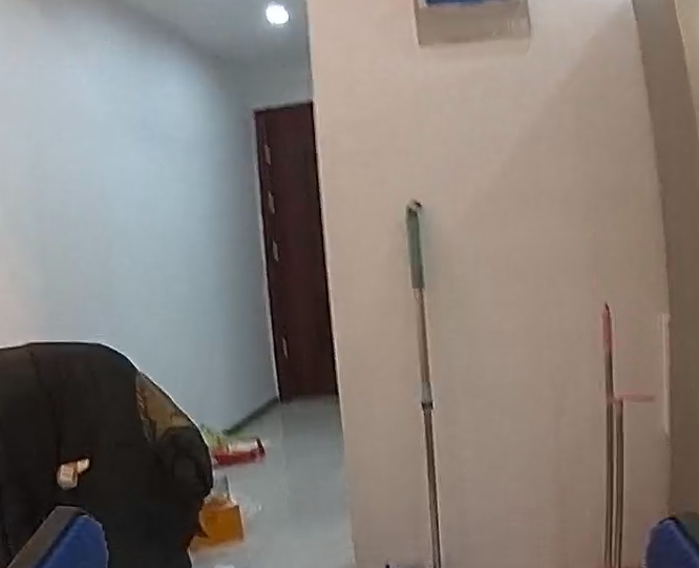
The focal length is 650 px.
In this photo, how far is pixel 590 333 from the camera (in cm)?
166.9

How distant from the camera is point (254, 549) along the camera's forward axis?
2.296 metres

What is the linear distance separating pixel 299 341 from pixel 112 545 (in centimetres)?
323.3

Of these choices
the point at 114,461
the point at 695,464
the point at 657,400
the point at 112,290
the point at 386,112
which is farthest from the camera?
the point at 112,290

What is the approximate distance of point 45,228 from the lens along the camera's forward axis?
2.436 m

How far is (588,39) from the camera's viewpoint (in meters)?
1.634

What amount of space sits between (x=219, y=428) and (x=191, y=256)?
1.054 metres

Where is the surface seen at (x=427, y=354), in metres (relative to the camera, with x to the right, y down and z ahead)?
(0.218, 0.195, 1.786)

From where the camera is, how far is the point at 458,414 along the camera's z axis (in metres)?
1.769

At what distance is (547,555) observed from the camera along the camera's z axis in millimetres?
1719

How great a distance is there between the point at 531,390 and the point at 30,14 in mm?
2428

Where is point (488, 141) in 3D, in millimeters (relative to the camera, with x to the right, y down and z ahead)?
(381, -397, 1727)

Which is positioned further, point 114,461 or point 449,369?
point 449,369

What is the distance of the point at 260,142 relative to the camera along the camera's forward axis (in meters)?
4.706

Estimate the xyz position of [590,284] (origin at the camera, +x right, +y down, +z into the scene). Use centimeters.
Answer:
(65.1, -0.6, 166.7)

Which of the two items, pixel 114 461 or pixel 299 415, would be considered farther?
pixel 299 415

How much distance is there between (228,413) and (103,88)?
2094 millimetres

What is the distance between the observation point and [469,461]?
176.4cm

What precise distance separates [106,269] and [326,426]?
5.881 ft

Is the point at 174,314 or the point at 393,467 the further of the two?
the point at 174,314

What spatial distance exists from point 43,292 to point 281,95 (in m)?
2.754

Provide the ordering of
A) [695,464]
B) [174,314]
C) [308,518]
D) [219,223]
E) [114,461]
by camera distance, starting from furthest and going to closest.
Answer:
[219,223], [174,314], [308,518], [114,461], [695,464]

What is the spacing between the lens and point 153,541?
153.7 centimetres
